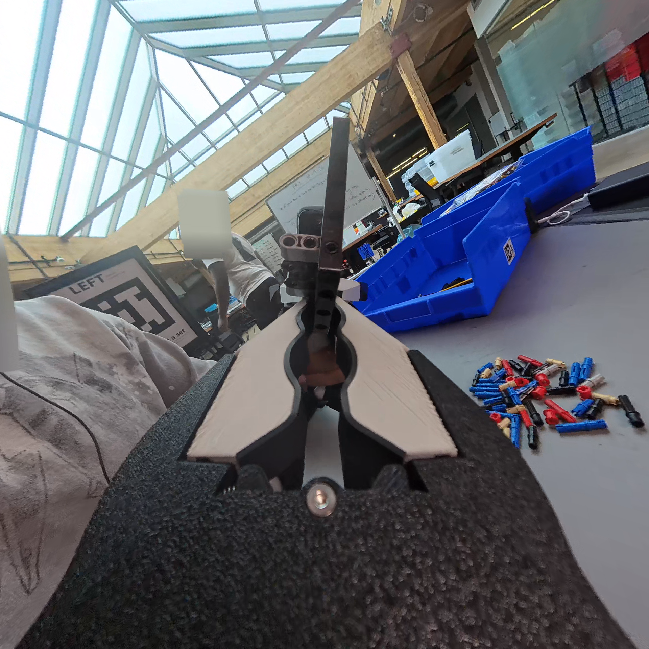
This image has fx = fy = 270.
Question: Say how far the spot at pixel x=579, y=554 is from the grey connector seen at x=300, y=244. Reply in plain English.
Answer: Looks like 187 millimetres.

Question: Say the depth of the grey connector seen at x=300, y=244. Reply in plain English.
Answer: Maybe 110 millimetres.

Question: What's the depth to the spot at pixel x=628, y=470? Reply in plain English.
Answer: Around 140 millimetres.

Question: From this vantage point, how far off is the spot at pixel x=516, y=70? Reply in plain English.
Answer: Approximately 4444 millimetres.

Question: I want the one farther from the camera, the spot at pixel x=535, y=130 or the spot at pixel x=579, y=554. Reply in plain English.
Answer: My answer is the spot at pixel x=535, y=130.

